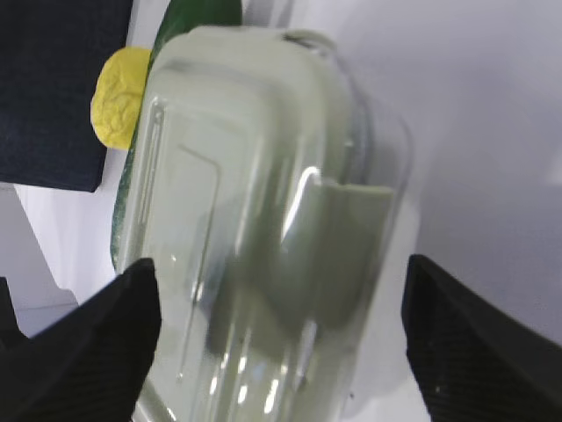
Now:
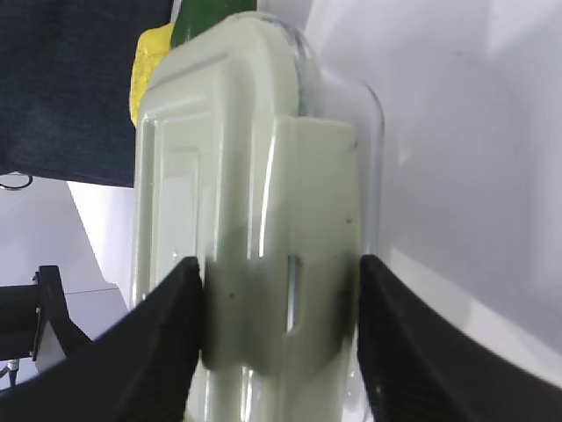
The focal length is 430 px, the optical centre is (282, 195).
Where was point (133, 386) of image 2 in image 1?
on the gripper
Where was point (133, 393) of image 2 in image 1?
on the gripper
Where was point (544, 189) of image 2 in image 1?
[472, 173]
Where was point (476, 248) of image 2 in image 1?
[420, 225]
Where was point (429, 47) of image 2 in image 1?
[382, 58]
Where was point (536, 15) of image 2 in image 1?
[465, 32]
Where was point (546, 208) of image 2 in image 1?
[474, 189]
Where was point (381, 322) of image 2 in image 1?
on the gripper
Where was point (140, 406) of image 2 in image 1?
on the gripper
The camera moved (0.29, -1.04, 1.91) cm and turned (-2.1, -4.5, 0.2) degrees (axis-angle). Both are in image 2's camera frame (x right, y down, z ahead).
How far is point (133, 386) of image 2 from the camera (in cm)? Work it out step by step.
Same point in image 1: it moves with the camera, so can't triangulate
Depth by eye ≈ 6.4 cm
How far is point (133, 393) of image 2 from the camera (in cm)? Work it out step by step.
Same point in image 1: it moves with the camera, so can't triangulate
Depth by eye ≈ 6.3 cm
